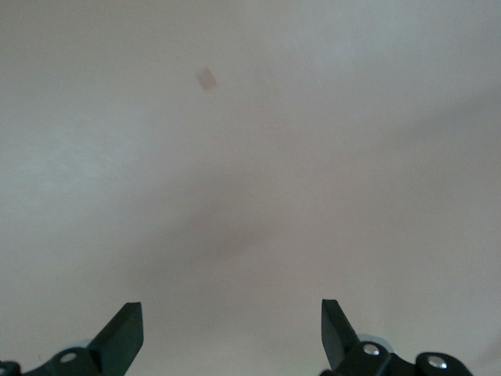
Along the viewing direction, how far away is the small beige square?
47.3 cm.
